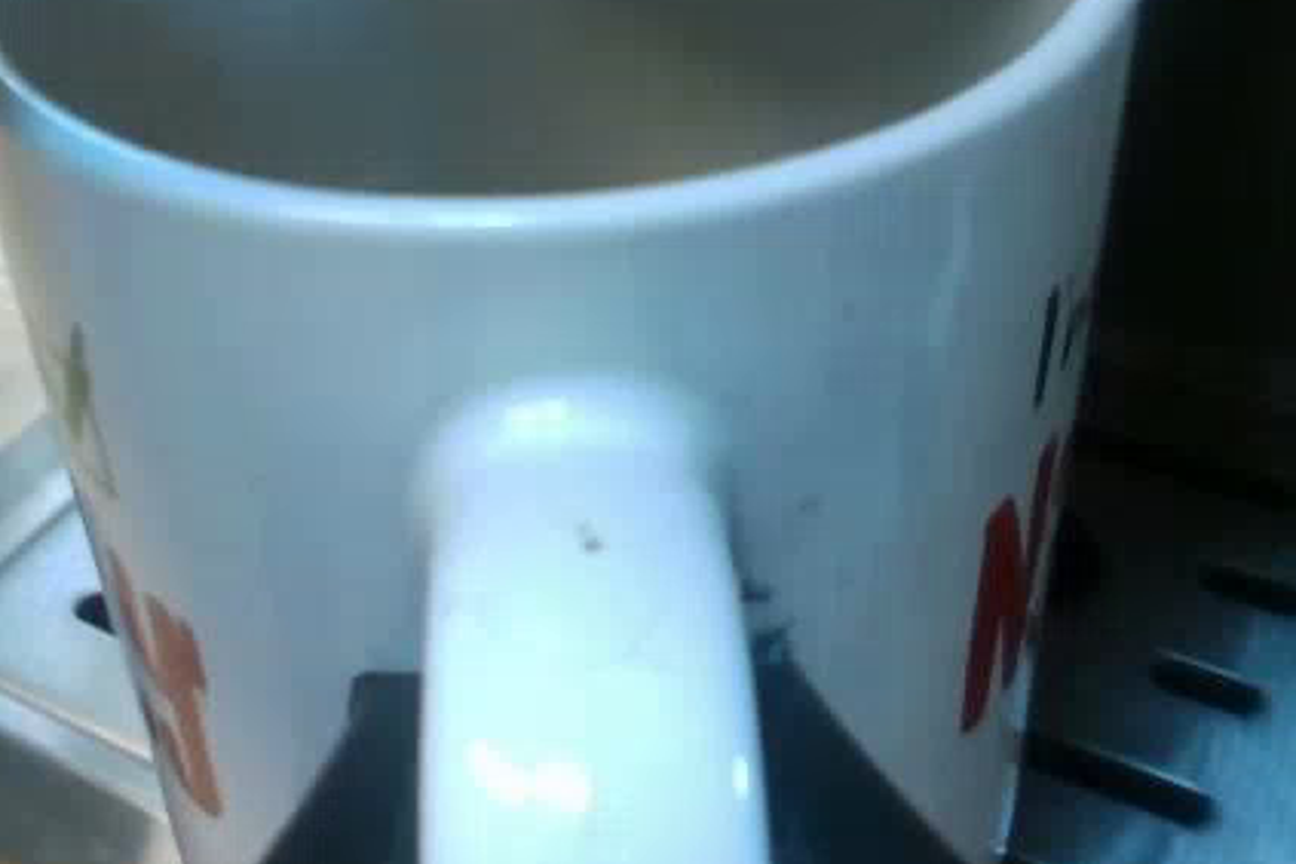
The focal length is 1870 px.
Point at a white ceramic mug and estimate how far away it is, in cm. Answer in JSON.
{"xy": [546, 145], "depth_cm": 18.2}
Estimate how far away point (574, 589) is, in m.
0.098
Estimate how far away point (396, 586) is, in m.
0.122
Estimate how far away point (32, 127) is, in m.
0.117
